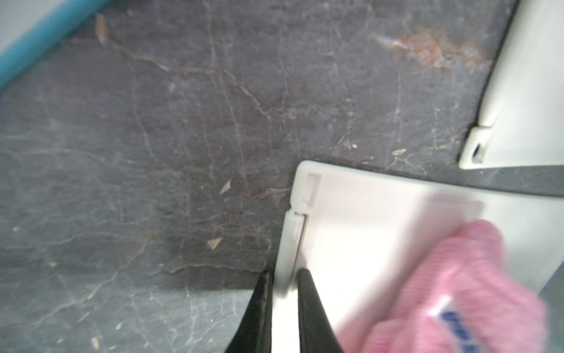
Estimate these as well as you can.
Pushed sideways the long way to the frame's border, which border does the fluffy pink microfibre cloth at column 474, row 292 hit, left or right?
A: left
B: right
A
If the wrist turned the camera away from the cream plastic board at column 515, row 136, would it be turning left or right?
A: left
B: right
A
